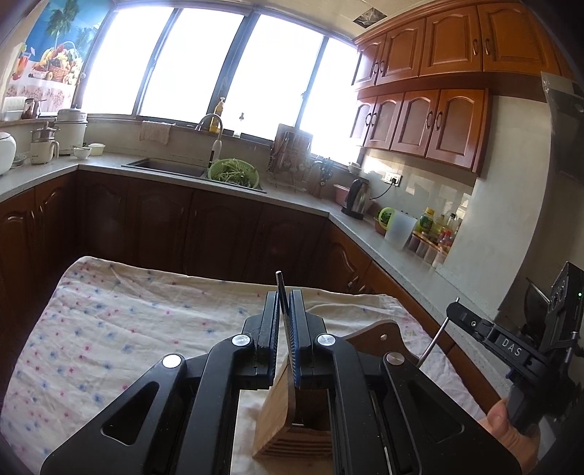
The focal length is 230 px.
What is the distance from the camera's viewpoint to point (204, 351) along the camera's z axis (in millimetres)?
280

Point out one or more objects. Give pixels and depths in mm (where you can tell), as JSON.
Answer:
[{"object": "cloth-covered counter", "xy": [120, 329], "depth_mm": 250}, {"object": "wooden holder", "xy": [292, 420]}, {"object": "thin metal utensil", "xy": [282, 296], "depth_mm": 122}]

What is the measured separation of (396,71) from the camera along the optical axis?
92.4 cm

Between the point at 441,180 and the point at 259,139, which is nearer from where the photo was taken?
the point at 441,180

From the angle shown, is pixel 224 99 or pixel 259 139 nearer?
pixel 224 99

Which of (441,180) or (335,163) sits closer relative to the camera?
(441,180)

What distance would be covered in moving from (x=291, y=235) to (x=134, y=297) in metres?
0.953

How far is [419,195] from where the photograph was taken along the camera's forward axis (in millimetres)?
1212

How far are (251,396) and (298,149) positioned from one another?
1415 mm

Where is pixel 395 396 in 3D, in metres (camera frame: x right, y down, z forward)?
(0.036, 0.049, 0.051)

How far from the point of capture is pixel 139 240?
3.397 ft

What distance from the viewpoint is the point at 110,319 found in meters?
0.254

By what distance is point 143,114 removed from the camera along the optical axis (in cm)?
134.9

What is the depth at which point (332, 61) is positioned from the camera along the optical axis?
1.466m

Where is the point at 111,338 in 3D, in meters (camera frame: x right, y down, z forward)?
(-0.240, 0.139, 0.229)

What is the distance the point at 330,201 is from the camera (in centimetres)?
153.6

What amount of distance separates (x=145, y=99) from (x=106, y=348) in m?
1.873

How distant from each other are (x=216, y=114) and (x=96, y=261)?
48.42 inches
